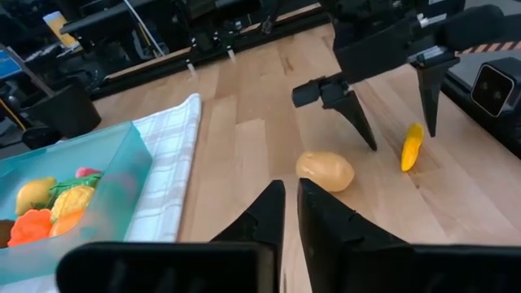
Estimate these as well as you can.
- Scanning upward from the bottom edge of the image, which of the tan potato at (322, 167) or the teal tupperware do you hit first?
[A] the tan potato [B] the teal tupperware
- B
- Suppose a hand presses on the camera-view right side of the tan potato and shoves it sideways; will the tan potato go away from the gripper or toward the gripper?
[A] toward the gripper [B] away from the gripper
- A
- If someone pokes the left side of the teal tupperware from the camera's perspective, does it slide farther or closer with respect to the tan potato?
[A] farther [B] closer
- B
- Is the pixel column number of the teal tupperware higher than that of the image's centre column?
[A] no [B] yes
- A
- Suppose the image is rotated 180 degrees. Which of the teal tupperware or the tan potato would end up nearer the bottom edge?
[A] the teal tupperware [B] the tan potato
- B
